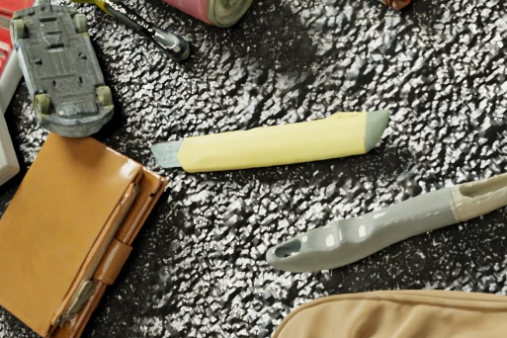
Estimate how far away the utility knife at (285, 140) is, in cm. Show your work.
Edge pixels: (155, 161), (386, 128)
Real span across the line of sight ≈ 15.1 cm
Span in the image = √((386 - 155)² + (161 - 128)²) = 233 px
Focal length ≈ 910 px
Depth = focal length · real span / span in the image = 910 · 15.1 / 233 = 59.0 cm
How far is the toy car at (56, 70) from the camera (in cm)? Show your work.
Edge pixels: (42, 3), (84, 137)
Real span across the line of sight ≈ 10.0 cm
Span in the image = √((84 - 42)² + (137 - 3)²) = 140 px
Depth = focal length · real span / span in the image = 910 · 10.0 / 140 = 65.0 cm
